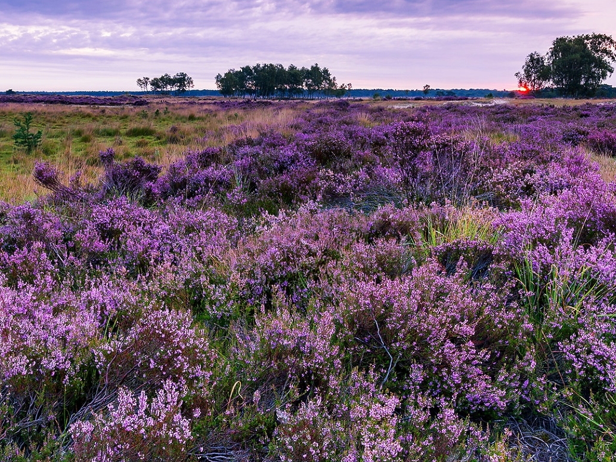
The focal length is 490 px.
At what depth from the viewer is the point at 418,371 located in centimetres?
284

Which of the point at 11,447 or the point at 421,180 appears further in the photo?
the point at 421,180

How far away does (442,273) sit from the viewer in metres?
3.79

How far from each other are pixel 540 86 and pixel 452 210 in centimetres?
8963

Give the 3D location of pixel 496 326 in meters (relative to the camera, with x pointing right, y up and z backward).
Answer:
(1.14, -0.58, -3.24)

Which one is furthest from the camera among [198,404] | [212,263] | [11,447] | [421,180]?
[421,180]

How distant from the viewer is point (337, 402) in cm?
260

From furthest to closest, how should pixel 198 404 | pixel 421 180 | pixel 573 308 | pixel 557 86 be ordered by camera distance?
pixel 557 86, pixel 421 180, pixel 573 308, pixel 198 404

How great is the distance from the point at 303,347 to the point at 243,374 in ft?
1.23

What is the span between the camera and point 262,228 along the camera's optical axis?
16.7 ft

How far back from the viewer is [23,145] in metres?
15.0

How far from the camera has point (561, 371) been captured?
10.4 feet

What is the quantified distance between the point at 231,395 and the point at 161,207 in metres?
4.47

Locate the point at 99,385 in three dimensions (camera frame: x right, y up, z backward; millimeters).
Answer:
(-1124, -829, -2568)

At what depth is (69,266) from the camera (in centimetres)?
414

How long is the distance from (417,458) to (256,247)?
7.81ft

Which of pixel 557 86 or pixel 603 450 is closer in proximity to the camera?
pixel 603 450

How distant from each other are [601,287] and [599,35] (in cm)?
9108

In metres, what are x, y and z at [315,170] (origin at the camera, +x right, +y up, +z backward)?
(0.08, 0.94, -7.66)

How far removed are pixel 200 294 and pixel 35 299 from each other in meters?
1.20

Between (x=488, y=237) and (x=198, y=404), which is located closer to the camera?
(x=198, y=404)

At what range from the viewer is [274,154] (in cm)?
899

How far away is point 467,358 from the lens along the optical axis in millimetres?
2986
